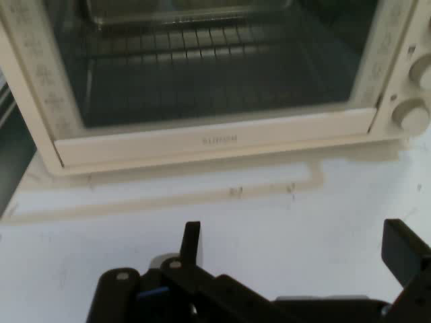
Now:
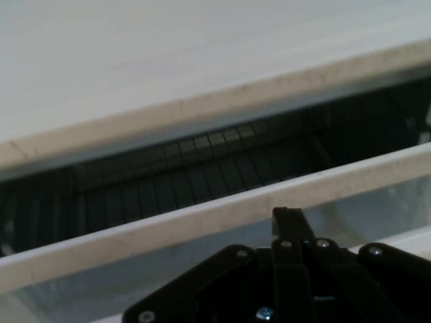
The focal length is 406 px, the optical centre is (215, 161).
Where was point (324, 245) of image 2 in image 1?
on the gripper
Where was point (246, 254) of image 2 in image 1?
on the gripper
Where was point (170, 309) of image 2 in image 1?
on the gripper
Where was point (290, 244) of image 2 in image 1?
on the gripper
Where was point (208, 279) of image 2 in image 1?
on the gripper
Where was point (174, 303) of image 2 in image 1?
on the gripper
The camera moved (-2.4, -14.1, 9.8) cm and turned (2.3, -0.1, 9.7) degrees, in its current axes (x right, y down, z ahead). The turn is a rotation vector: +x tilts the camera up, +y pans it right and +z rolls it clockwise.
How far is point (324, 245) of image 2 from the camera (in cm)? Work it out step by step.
Same point in image 1: it moves with the camera, so can't triangulate
Depth ≈ 13.6 cm
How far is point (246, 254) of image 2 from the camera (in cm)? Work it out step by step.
Same point in image 1: it moves with the camera, so can't triangulate
Depth ≈ 13.2 cm
